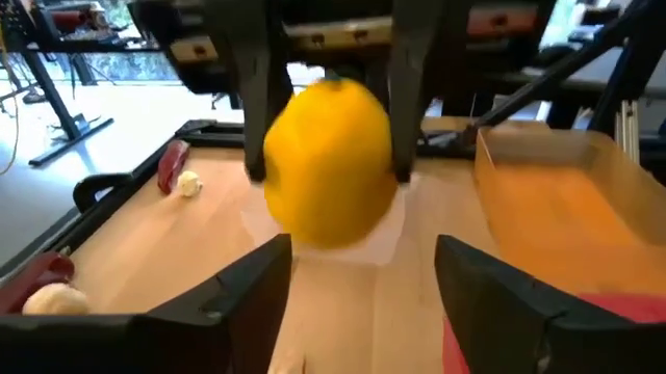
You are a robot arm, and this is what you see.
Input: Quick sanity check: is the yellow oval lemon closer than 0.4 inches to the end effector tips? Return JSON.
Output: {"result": false}
